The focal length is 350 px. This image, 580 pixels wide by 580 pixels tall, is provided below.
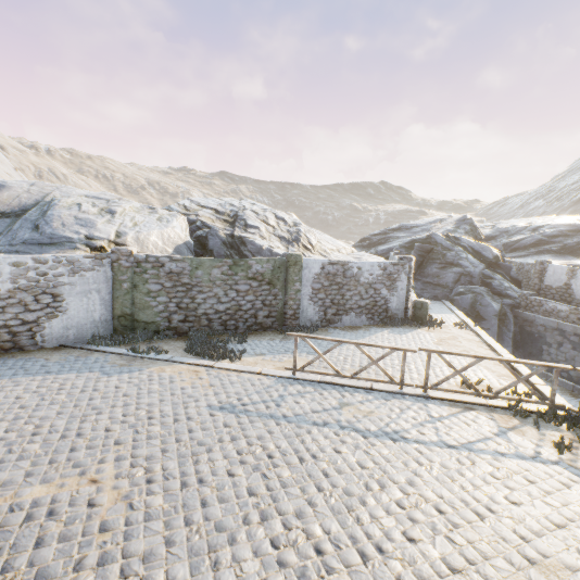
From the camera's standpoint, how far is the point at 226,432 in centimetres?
698

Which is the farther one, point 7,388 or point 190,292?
point 190,292

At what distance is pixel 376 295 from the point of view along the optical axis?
52.6ft

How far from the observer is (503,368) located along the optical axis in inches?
442

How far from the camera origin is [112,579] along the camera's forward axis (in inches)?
158

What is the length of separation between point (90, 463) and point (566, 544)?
23.6 feet

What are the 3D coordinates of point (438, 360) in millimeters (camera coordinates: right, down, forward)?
(5048, 2374, 11766)

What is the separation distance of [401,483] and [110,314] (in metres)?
10.6

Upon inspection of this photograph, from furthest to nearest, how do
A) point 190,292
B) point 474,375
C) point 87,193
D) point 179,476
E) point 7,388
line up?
1. point 87,193
2. point 190,292
3. point 474,375
4. point 7,388
5. point 179,476

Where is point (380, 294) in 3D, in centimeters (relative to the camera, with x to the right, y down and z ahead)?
(424, 22, 1613)

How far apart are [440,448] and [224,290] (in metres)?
9.15

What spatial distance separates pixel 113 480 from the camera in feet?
18.2

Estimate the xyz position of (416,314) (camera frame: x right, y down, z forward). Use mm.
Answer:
(6049, 1154, 16501)

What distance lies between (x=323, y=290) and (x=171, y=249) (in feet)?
22.6

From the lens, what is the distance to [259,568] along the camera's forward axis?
4.21 m

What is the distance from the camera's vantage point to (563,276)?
65.6 feet

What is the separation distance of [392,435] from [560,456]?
124 inches

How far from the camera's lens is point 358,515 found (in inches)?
199

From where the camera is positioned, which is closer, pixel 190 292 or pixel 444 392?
pixel 444 392

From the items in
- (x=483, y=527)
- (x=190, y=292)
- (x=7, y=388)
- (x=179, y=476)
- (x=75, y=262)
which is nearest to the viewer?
(x=483, y=527)

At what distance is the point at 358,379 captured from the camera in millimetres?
9374

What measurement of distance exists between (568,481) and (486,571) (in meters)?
2.94

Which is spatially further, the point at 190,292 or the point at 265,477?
the point at 190,292
